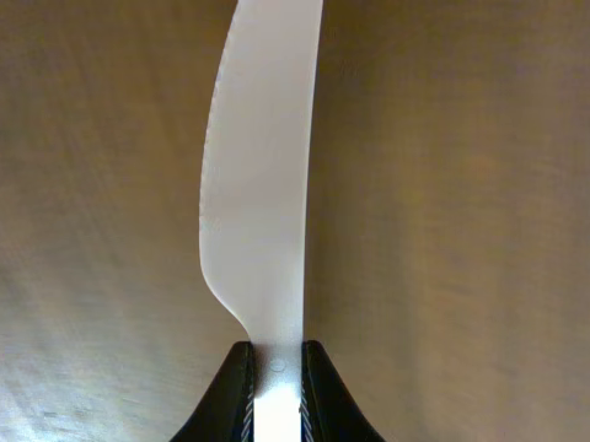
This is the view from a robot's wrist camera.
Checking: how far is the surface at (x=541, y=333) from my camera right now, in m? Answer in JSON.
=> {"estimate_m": 0.196}
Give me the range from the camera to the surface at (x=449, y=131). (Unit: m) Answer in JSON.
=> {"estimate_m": 0.150}
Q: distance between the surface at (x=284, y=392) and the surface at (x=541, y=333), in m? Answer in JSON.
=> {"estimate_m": 0.155}
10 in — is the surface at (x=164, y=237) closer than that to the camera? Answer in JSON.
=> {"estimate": true}
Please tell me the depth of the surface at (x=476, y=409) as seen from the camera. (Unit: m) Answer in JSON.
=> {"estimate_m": 0.197}
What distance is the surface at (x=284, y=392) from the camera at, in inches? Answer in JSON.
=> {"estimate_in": 4.0}
